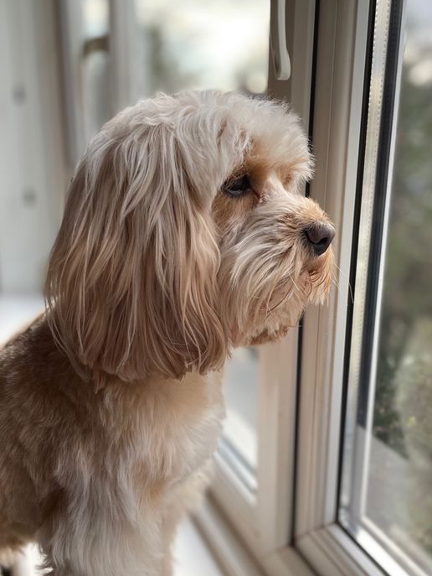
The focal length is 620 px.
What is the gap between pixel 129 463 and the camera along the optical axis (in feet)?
1.90

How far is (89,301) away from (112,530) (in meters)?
0.23

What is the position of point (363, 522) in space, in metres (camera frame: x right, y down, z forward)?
(0.19, 0.30, 0.79)

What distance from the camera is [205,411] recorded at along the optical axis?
63 cm

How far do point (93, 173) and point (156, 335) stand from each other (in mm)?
151

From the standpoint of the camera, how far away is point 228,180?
0.58 meters

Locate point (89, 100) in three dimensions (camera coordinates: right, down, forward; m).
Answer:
(-0.31, -0.45, 1.54)

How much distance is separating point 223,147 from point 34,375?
0.93 ft

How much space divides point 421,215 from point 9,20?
1258 mm

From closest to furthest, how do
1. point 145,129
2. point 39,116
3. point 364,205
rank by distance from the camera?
1. point 145,129
2. point 364,205
3. point 39,116

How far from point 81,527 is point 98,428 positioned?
10 centimetres

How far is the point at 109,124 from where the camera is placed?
581 mm

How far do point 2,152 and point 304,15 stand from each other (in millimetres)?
1256

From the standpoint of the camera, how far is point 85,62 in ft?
4.93

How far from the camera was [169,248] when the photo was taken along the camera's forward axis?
0.51 metres

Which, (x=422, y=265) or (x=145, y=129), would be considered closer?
(x=145, y=129)

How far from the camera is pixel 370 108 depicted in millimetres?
629

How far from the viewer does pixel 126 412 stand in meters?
0.58

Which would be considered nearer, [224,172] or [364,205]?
[224,172]

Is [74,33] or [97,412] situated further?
[74,33]

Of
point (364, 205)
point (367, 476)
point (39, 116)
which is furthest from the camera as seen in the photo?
point (39, 116)

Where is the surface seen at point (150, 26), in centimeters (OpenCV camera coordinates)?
(-15, -58, 143)

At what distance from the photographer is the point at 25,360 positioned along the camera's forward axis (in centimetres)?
62
